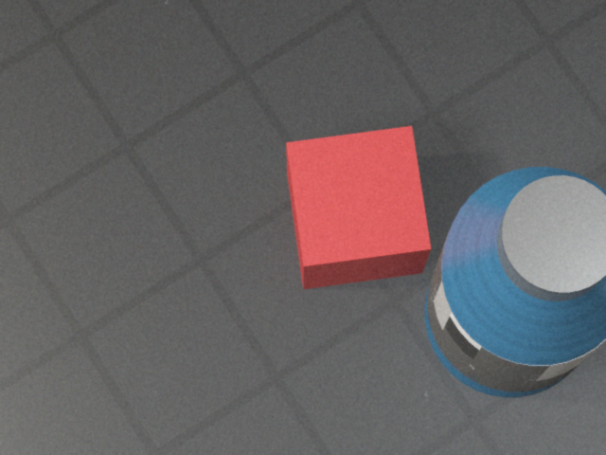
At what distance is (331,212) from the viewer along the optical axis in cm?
55.2

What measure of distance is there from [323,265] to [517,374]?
0.067 meters

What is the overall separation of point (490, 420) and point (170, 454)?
99 millimetres

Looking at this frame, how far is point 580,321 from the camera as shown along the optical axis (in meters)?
0.488

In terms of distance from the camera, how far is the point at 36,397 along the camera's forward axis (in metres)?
0.578

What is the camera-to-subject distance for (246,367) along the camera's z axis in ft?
1.905

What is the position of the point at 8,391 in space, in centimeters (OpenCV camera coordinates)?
(-9.2, 5.1, 57.9)

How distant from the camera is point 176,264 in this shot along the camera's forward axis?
58.7cm

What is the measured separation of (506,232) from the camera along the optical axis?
1.533 feet

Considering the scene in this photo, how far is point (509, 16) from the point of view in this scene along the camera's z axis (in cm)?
60.5

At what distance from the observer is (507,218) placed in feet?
1.536

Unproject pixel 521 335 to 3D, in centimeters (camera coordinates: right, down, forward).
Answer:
(5.8, 2.8, 49.1)

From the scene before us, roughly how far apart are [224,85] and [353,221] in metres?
0.076

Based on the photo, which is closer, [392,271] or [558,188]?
[558,188]

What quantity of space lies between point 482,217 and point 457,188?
3.93 inches

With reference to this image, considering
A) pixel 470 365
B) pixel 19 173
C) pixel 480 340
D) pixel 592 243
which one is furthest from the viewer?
pixel 19 173

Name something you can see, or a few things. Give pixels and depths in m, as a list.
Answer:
- bottle (521, 282): 0.471 m

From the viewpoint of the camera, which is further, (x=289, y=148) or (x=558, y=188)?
(x=289, y=148)
